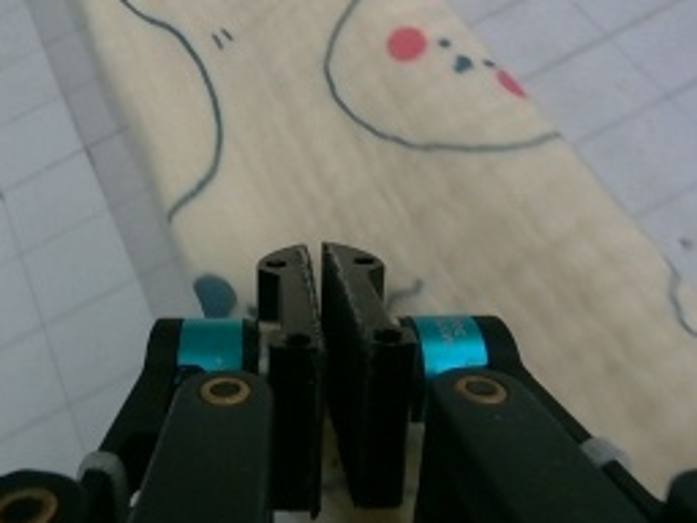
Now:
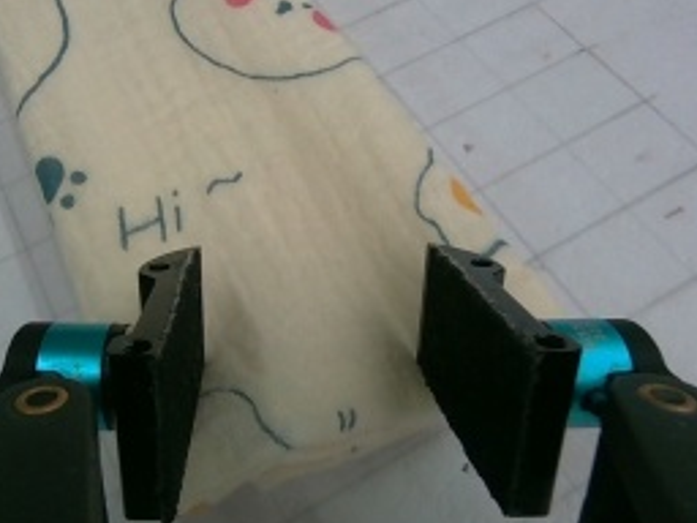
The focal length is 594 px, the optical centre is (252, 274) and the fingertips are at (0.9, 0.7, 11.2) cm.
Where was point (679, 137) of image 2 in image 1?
out of view
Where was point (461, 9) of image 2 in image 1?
[670, 55]
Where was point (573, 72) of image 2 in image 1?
out of view
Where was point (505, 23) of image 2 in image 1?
out of view
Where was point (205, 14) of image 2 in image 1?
[365, 70]
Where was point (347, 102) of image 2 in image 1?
[554, 186]
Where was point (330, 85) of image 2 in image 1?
[528, 164]
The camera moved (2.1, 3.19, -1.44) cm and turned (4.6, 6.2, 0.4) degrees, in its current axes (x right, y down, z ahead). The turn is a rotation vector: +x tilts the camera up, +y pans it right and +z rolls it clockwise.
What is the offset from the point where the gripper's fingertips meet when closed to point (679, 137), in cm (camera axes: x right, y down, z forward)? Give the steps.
Match in image 1: out of view, so can't triangulate
Estimated depth ≈ 13.1 cm
Right of the camera = (x − centre x) × depth ÷ focal length = (679 − 252) × 13.1 ÷ 594 = 9.4 cm
Down from the camera = (y − centre y) × depth ÷ focal length = (137 − 274) × 13.1 ÷ 594 = -3.0 cm
From the fingertips = (right, down, depth) − fingertips = (9.4, -3.0, 13.1) − (0.9, 0.7, 11.2) = (8.5, -3.7, 1.9) cm
Between the fingers? no
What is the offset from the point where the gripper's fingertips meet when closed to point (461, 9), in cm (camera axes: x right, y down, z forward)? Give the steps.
Match in image 1: (670, 55)
Lens distortion: small
Corrected for the turn = (670, 55) rotated by (-4.6, -6.2, -0.4) degrees = (570, 117)
Disparity in x = 570 − 461 = 109 px
Pixels from centre = 570 − 252 = 318 px
Depth = (focal length × move right − pixels from centre × move ahead) ÷ disparity = (594 × 2.1 − 318 × (-1.44)) ÷ 109 = (1247.4 − (-457.92)) ÷ 109 = 1705.32 ÷ 109 = 15.6 cm
Right of the camera = (x − centre x) × depth ÷ focal length = (461 − 252) × 15.6 ÷ 594 = 5.5 cm
Down from the camera = (y − centre y) × depth ÷ focal length = (9 − 274) × 15.6 ÷ 594 = -7.0 cm
From the fingertips = (right, down, depth) − fingertips = (5.5, -7.0, 15.6) − (0.9, 0.7, 11.2) = (4.6, -7.7, 4.4) cm
Between the fingers? no
